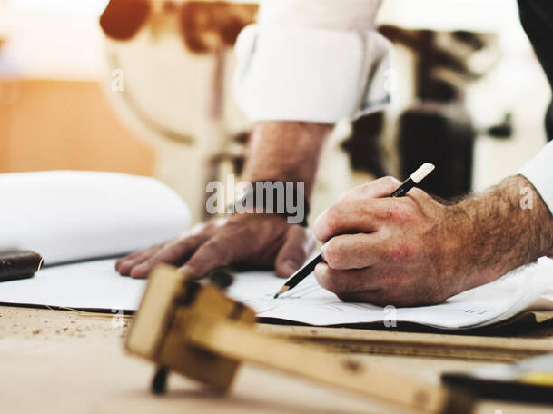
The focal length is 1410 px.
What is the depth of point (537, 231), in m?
1.36
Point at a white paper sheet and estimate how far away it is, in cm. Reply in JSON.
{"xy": [332, 310], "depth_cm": 130.5}
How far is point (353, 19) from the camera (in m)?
1.88
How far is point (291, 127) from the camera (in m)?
1.82
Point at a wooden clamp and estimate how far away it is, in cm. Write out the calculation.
Location: (234, 341)
Edge pixels: (137, 313), (470, 412)
Apparent size = sqrt((470 - 137)**2 + (412 - 313)**2) = 347 px
Physical size ~ 22.7 cm
Distance = focal length * physical size / apparent size = 1410 * 22.7 / 347 = 92.2 cm
